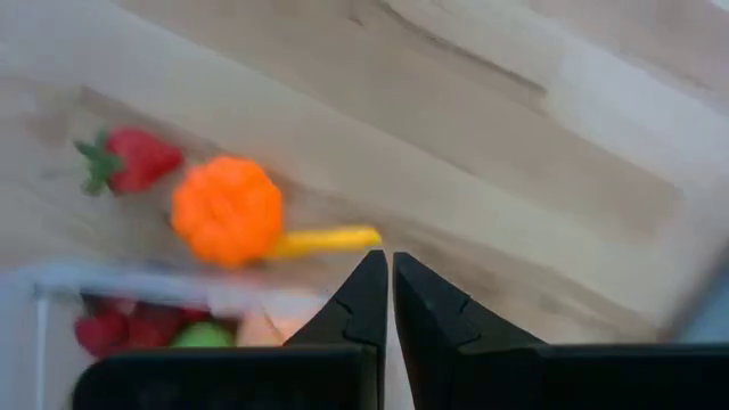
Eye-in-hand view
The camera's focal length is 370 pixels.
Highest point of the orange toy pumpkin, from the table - 3.7 centimetres
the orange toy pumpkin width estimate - 4.7 centimetres
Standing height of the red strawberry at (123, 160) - 2.9 centimetres
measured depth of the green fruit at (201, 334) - 18.2 centimetres
